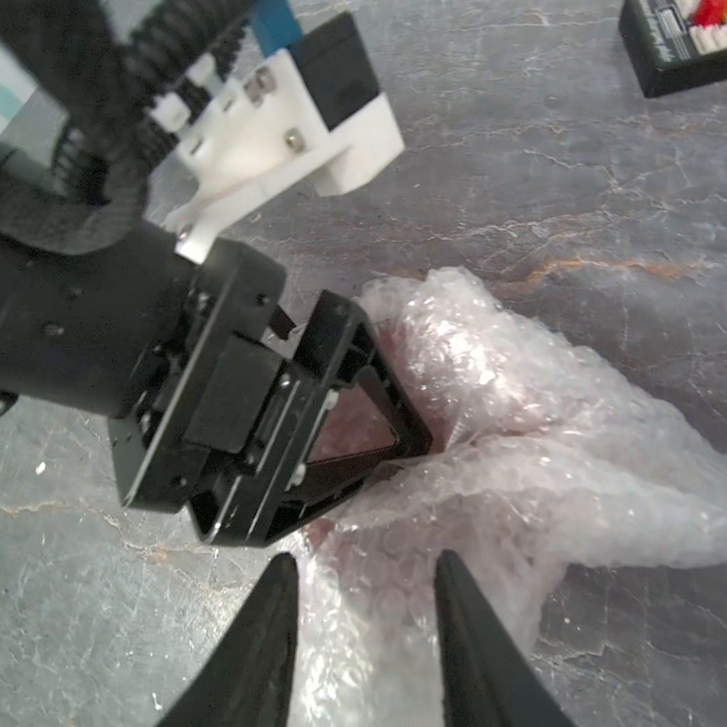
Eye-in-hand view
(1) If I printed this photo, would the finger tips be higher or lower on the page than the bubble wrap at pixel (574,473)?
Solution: lower
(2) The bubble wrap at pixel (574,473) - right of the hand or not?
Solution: yes
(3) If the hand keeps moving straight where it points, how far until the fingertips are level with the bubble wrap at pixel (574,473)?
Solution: approx. 17 millimetres
